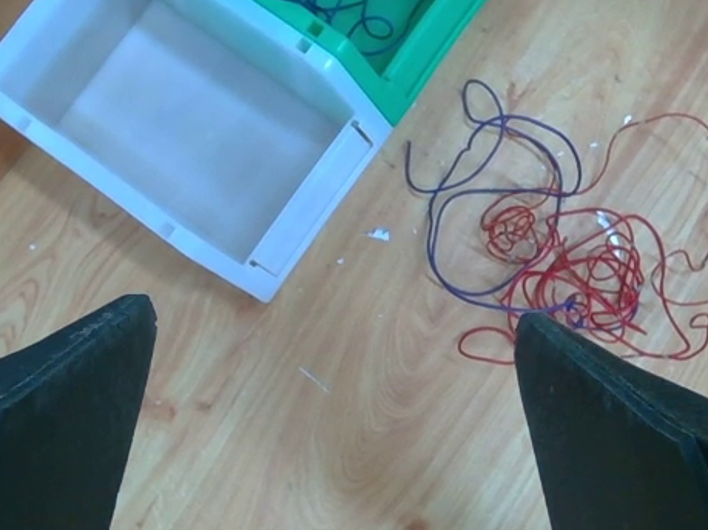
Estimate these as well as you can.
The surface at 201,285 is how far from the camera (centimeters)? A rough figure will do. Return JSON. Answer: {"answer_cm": 39}
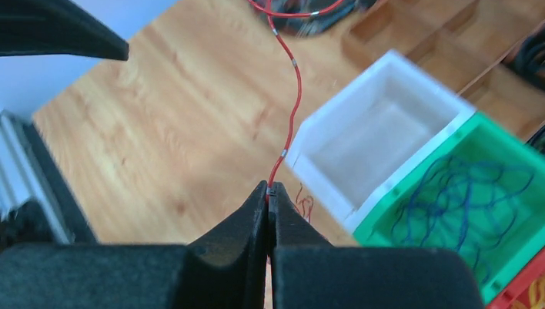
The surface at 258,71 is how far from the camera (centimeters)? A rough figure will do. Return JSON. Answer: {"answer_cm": 52}
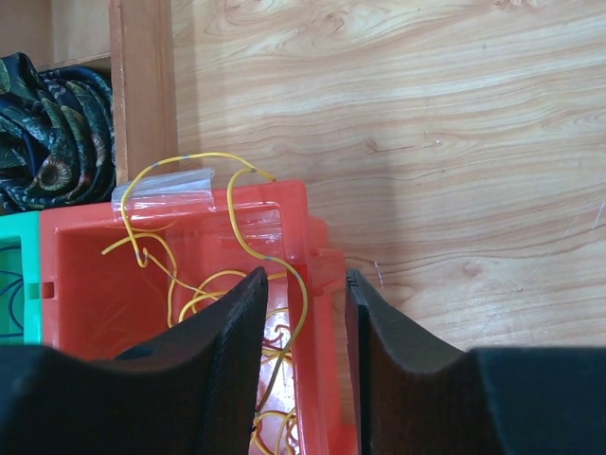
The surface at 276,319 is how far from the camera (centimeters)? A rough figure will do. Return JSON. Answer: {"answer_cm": 23}
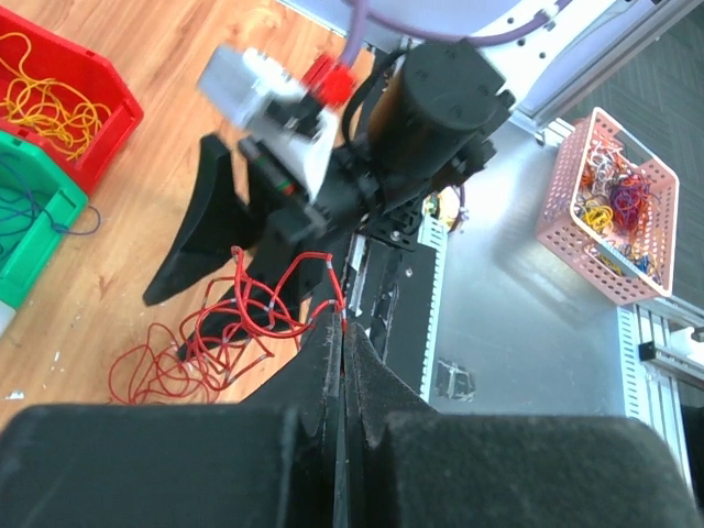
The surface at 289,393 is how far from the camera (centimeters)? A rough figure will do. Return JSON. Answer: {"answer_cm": 9}
